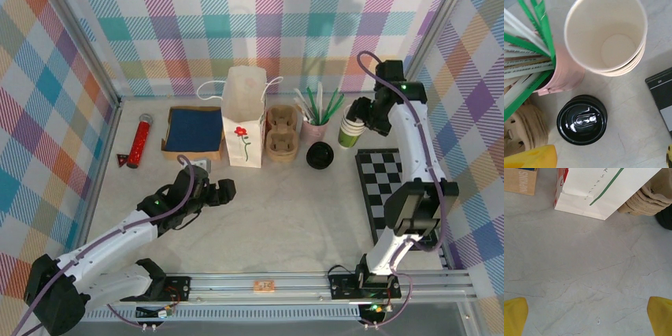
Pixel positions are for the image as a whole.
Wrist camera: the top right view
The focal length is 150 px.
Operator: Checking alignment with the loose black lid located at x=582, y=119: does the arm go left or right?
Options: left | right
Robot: left
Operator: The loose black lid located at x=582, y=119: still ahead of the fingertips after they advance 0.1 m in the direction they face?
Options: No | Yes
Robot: Yes
